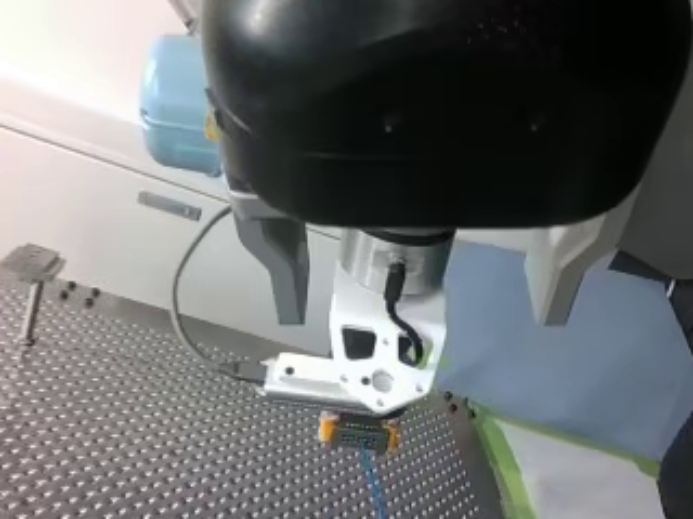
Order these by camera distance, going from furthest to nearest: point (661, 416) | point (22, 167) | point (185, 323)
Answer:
1. point (22, 167)
2. point (661, 416)
3. point (185, 323)

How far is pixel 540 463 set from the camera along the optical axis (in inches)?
34.29

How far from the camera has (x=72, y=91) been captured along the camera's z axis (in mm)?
1208

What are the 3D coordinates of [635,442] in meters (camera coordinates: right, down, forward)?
(0.474, 0.300, 1.057)

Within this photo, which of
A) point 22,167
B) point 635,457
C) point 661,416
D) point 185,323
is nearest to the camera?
point 185,323

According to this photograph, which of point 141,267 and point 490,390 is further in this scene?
point 141,267

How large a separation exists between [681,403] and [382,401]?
3.261 feet

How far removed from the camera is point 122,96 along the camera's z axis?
1.21m

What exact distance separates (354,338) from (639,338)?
1.05m

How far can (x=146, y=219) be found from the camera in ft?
4.22

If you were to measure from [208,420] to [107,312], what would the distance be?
0.721 ft

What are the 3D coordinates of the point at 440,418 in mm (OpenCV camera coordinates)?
(127, 215, 879)

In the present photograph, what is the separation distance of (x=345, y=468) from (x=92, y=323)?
343 millimetres

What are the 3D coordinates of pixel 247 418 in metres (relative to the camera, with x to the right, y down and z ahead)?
(-0.109, 0.176, 0.726)

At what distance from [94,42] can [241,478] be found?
0.87 m

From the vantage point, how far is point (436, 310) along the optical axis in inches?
16.39

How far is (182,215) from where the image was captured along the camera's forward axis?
4.220 feet

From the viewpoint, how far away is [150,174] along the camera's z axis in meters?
1.26

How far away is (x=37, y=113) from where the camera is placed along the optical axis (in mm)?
1218

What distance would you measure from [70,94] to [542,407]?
0.99 metres

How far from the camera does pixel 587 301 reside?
4.342 feet

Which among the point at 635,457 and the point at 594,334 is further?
the point at 594,334
